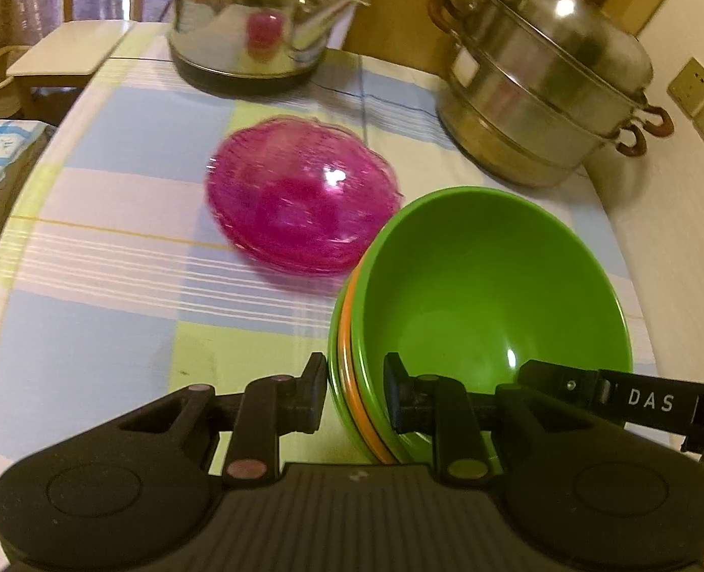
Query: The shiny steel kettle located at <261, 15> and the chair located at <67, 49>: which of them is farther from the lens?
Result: chair
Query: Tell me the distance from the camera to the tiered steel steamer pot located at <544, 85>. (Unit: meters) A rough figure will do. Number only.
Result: 0.34
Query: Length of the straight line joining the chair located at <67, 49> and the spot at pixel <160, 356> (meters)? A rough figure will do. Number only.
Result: 1.28
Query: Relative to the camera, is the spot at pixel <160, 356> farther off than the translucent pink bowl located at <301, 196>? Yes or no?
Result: No
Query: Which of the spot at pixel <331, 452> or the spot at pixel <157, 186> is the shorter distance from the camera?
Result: spot at pixel <331, 452>
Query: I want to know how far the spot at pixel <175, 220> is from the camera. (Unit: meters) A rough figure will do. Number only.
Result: 0.31
